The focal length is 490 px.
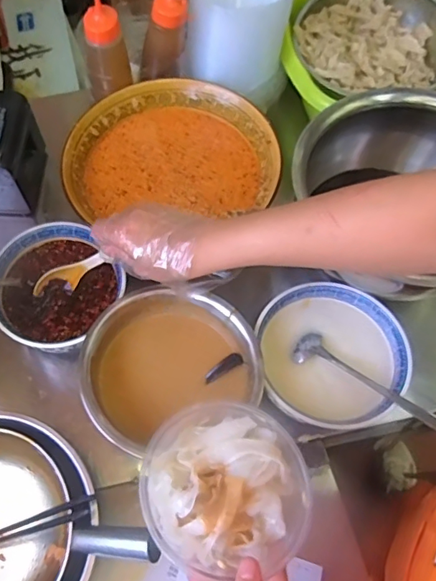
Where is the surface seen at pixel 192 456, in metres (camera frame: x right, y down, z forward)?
(-0.024, 0.145, 0.415)

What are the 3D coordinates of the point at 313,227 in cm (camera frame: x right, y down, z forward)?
(7.8, -5.2, 44.0)

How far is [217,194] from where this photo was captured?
693mm

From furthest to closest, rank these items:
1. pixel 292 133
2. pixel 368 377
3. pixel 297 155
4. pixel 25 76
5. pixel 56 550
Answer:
pixel 25 76 → pixel 292 133 → pixel 297 155 → pixel 368 377 → pixel 56 550

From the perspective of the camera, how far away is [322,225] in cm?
43.7

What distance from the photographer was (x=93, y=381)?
57.8 cm

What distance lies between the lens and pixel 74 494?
0.491 meters

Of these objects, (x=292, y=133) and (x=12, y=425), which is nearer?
(x=12, y=425)

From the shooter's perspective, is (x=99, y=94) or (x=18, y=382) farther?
(x=99, y=94)

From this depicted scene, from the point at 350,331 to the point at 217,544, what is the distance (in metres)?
0.335

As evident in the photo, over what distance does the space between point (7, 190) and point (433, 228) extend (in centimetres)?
55.8

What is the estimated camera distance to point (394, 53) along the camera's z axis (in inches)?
32.65

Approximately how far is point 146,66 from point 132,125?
0.282 feet

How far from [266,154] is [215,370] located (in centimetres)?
31.1

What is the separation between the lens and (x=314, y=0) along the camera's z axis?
32.88 inches

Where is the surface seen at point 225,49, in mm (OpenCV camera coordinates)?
(4, -341, 725)

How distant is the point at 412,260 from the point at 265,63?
0.456 m

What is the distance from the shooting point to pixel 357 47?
32.32 inches

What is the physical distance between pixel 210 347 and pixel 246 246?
19.9cm

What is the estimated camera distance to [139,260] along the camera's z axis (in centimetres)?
50.5

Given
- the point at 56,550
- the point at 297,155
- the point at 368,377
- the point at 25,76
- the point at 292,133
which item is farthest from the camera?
the point at 25,76

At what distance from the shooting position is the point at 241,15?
0.678 m

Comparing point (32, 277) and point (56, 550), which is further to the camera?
point (32, 277)
